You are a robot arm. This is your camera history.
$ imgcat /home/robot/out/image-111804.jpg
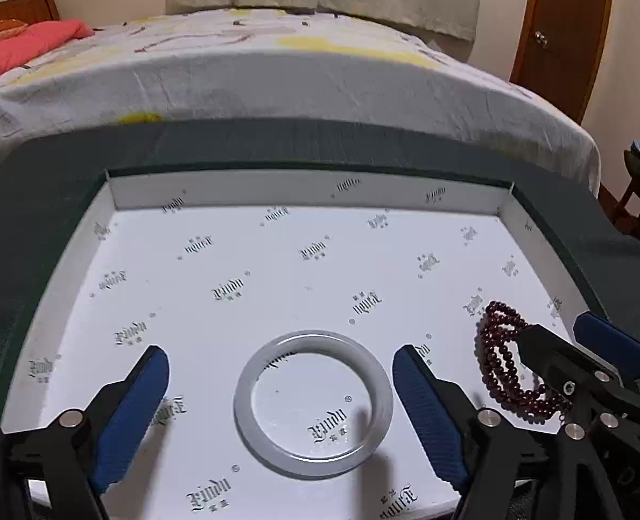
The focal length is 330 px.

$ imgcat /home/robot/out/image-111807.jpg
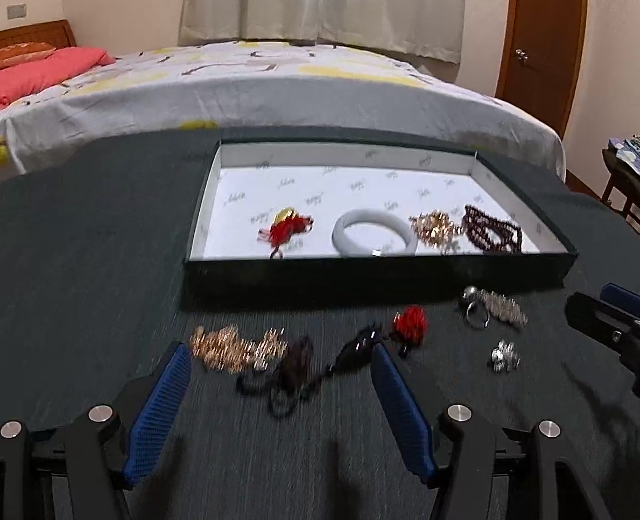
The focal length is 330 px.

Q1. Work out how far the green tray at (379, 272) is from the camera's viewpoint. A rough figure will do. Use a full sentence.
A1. From where the picture was taken, the green tray at (379, 272) is about 21 cm away.

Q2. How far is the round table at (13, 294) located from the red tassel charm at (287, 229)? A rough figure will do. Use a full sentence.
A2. Going straight from the round table at (13, 294) to the red tassel charm at (287, 229) covers 23 cm.

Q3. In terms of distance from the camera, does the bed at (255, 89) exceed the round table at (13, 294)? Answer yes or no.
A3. yes

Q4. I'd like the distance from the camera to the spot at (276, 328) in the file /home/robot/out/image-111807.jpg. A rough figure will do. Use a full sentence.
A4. Along the camera's viewing axis, the spot at (276, 328) in the file /home/robot/out/image-111807.jpg is 19 cm out.

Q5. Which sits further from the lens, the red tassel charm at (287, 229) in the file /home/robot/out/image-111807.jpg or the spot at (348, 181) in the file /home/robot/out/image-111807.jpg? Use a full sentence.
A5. Between the spot at (348, 181) in the file /home/robot/out/image-111807.jpg and the red tassel charm at (287, 229) in the file /home/robot/out/image-111807.jpg, the one lying at greater depth is the spot at (348, 181) in the file /home/robot/out/image-111807.jpg.

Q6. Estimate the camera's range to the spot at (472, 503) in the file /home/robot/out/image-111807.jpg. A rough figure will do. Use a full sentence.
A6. Relative to the camera, the spot at (472, 503) in the file /home/robot/out/image-111807.jpg sits at a depth of 5 cm.

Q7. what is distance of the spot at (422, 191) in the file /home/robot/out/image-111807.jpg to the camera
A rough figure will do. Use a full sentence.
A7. Relative to the camera, the spot at (422, 191) in the file /home/robot/out/image-111807.jpg sits at a depth of 35 cm.

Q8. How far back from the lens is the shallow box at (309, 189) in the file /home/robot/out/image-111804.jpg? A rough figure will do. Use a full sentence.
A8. Relative to the camera, the shallow box at (309, 189) in the file /home/robot/out/image-111804.jpg sits at a depth of 23 cm.

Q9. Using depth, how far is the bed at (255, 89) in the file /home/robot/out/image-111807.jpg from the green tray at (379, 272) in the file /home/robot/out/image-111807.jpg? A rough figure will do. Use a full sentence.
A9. Going straight from the bed at (255, 89) in the file /home/robot/out/image-111807.jpg to the green tray at (379, 272) in the file /home/robot/out/image-111807.jpg covers 48 cm.

